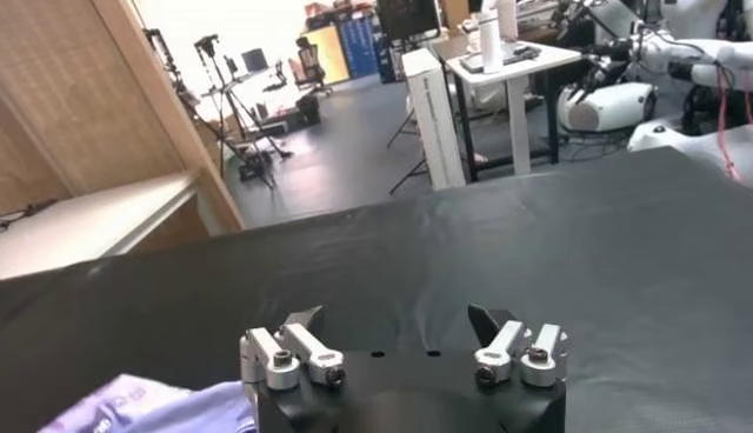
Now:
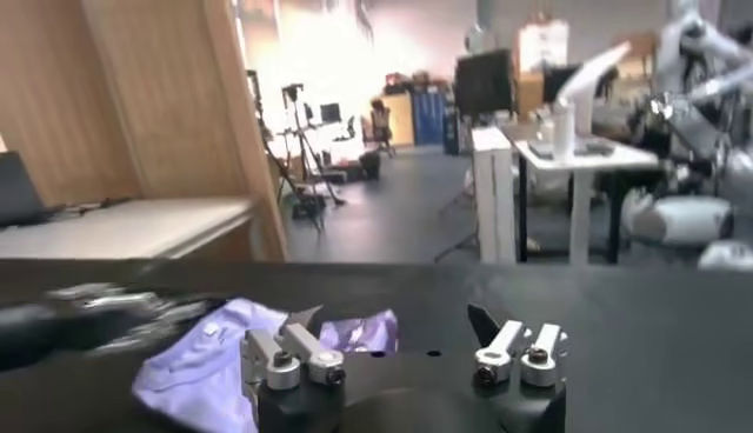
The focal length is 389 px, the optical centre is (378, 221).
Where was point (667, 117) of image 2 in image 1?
[589, 7]
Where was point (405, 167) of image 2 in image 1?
[345, 104]
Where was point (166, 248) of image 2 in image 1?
[111, 245]
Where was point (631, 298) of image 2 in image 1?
[564, 197]
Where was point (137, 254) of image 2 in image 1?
[80, 258]
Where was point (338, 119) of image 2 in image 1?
[264, 66]
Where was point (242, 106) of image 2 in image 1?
[152, 74]
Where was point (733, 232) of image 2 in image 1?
[655, 110]
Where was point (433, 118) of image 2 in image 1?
[364, 46]
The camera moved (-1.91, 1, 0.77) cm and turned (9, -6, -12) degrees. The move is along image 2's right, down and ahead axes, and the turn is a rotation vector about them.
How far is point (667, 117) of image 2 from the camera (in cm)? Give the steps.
In image 1: (589, 7)
Lens distortion: small
Without the rotation = (589, 7) rotated by (-9, 6, 12) degrees = (664, 120)
Shift in x = 664 − 667 = -3 px, too small to triangulate
Estimated depth ≈ 214.4 cm
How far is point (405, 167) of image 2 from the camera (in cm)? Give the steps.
In image 1: (345, 104)
Lens distortion: small
Without the rotation = (345, 104) rotated by (-9, 6, 12) degrees = (404, 168)
Shift in x = 404 − 405 = -1 px, too small to triangulate
Estimated depth ≈ 584.0 cm
